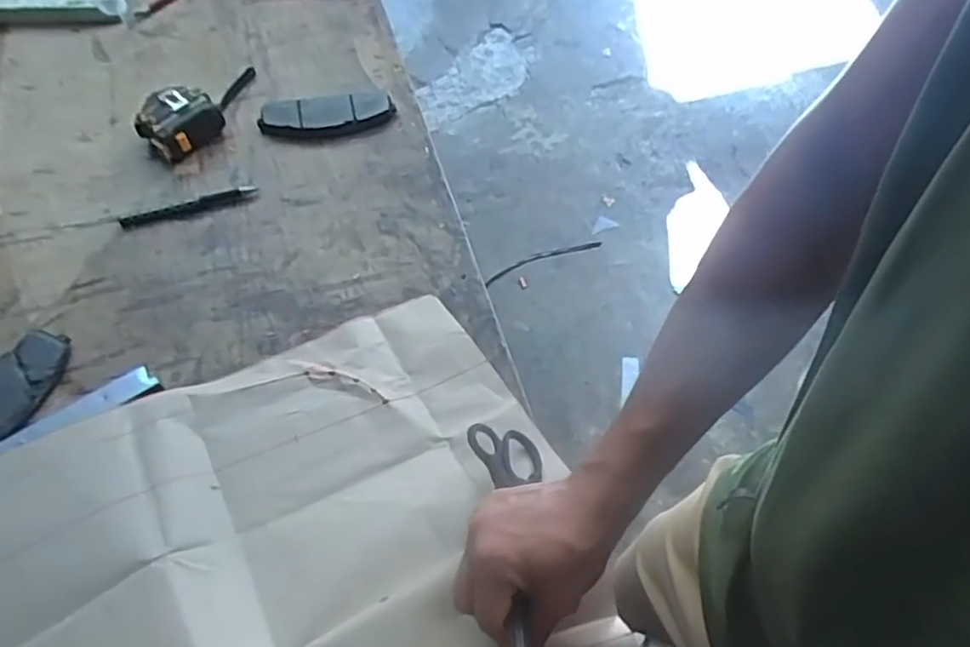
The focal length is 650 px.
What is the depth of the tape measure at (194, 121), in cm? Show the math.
Opposite edges: (141, 137), (254, 68)
Real span: about 14.7 cm
Span in pixels = sqrt((254 - 141)^2 + (137 - 68)^2) = 132 px
Depth = focal length * real span / span in pixels = 650 * 14.7 / 132 = 72.4 cm
